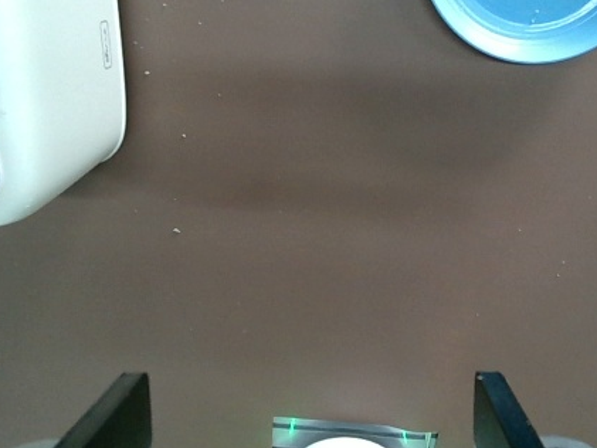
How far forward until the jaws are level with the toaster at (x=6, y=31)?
Along the tool axis, the toaster at (x=6, y=31) sits beyond the tool tip by 168 millimetres.

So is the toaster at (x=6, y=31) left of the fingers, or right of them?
In this image, the toaster at (x=6, y=31) sits on the gripper's left.

